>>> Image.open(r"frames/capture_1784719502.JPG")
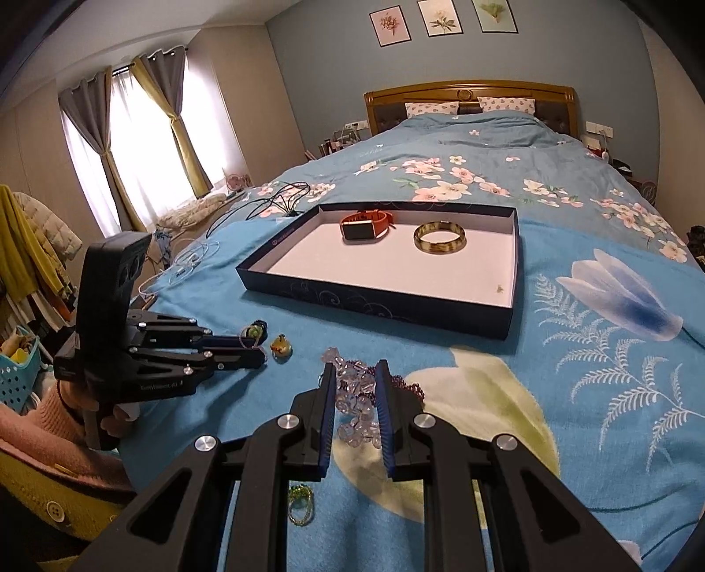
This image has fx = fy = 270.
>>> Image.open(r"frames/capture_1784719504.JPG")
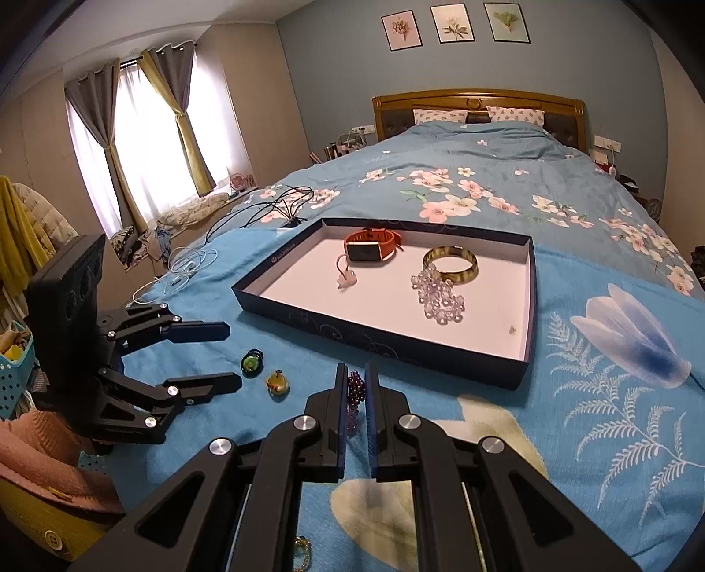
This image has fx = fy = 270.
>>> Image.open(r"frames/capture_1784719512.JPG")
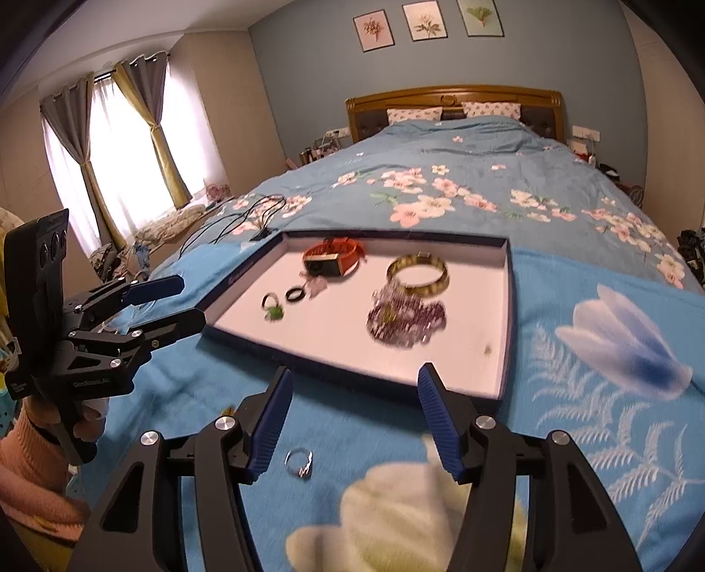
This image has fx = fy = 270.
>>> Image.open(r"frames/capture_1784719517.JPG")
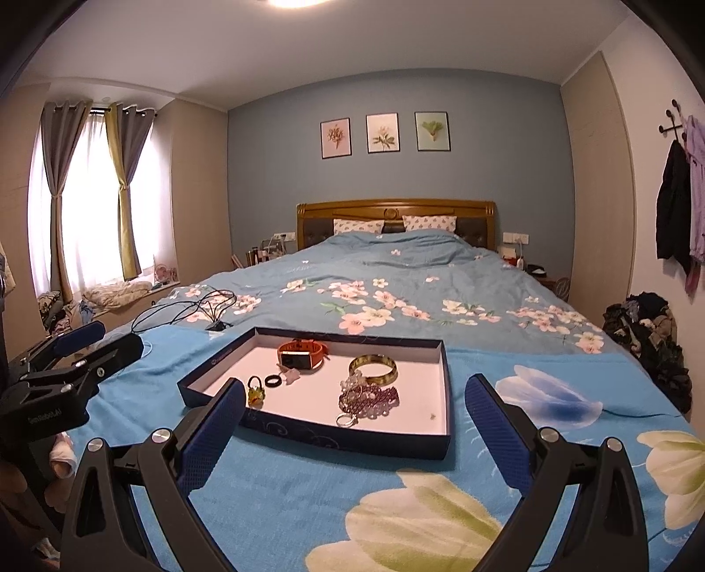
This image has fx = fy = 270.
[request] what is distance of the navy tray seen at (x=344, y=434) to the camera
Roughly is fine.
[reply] Its depth is about 212 mm.
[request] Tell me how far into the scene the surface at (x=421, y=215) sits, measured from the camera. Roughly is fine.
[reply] It's about 2143 mm away.
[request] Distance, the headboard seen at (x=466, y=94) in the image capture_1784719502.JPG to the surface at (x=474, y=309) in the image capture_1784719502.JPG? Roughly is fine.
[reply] It comes to 2219 mm.
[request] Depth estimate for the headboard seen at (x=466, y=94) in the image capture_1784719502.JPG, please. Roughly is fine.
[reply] I'd estimate 1476 mm.
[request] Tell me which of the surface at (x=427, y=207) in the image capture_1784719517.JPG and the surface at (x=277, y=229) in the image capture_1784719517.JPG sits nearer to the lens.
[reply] the surface at (x=427, y=207) in the image capture_1784719517.JPG
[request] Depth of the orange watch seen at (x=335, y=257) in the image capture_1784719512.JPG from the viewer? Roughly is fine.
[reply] 284 mm.
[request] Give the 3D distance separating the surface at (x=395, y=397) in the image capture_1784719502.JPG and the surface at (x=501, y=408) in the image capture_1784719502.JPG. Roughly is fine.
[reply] Estimated: 95 mm.
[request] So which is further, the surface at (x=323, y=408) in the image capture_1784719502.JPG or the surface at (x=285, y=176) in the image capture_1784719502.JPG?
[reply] The surface at (x=285, y=176) in the image capture_1784719502.JPG is more distant.
